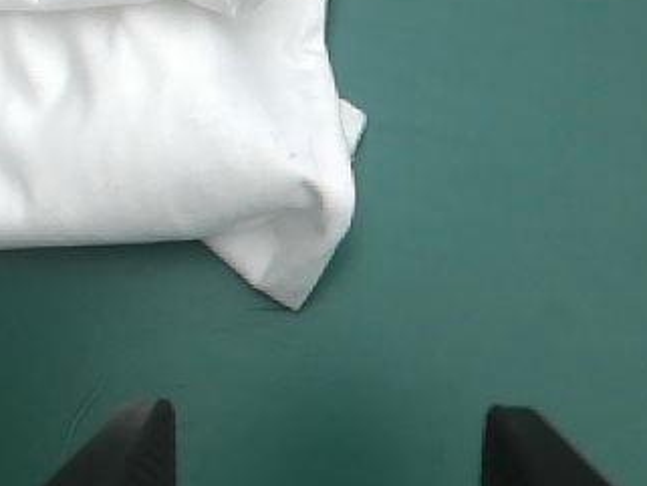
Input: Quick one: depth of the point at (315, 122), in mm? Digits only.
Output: 320
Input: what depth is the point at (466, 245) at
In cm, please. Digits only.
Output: 33.5
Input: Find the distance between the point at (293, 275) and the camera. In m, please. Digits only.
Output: 0.324
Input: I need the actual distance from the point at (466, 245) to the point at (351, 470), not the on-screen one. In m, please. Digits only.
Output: 0.083
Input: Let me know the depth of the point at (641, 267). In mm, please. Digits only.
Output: 334
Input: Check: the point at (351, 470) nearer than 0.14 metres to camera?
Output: no
